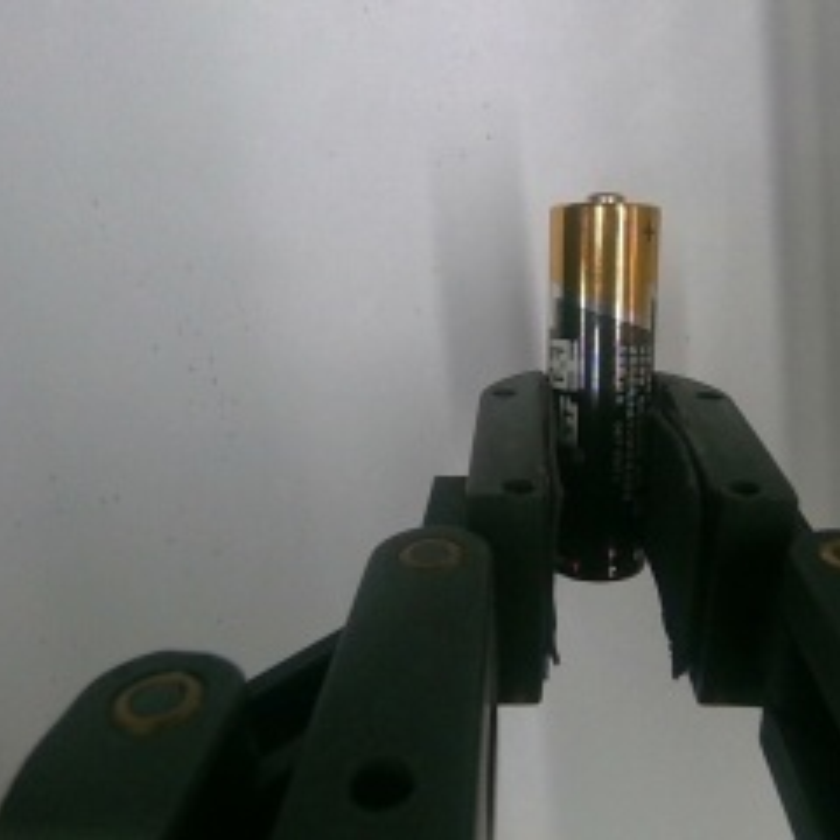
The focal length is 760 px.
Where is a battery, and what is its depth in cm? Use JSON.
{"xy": [603, 229], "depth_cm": 8.7}
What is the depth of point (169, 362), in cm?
13.0
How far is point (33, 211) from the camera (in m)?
0.123
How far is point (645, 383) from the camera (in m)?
0.094
